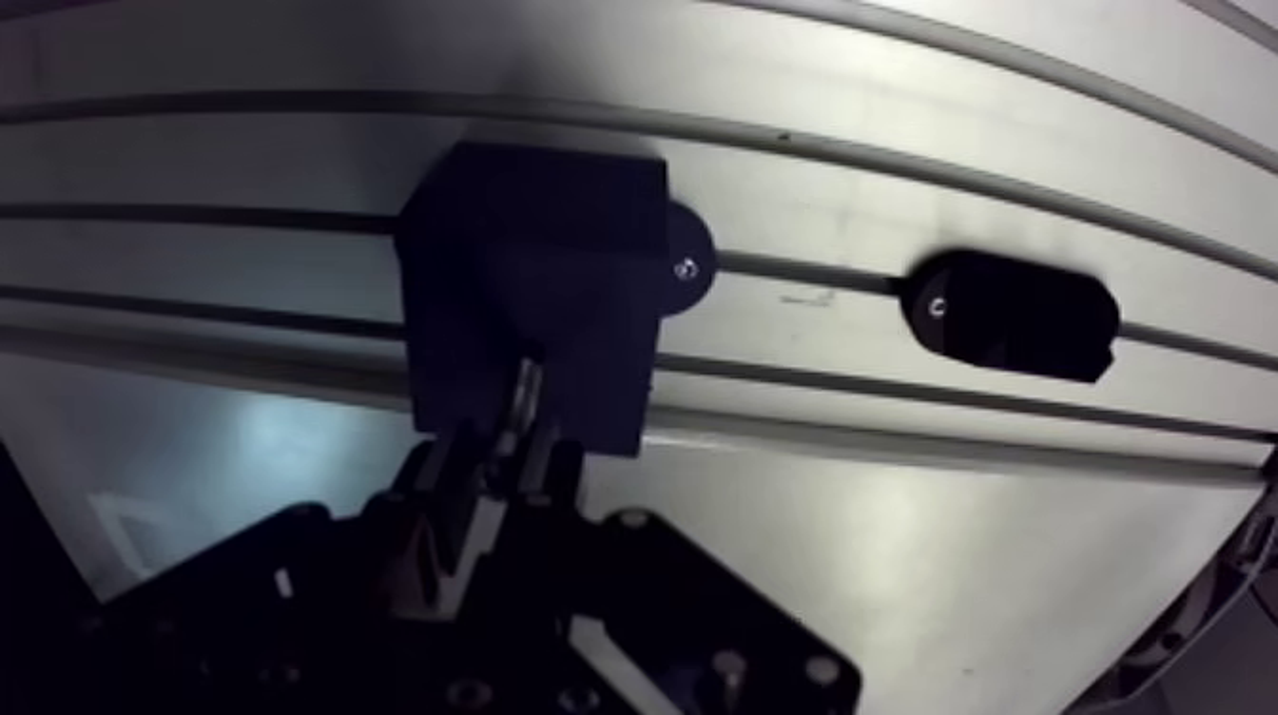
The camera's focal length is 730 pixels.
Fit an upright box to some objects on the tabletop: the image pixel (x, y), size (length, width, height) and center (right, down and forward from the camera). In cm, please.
black plastic part: [978, 309], [9.6, 3.8, 3.0], [15.0, -1.7, 25.6] cm

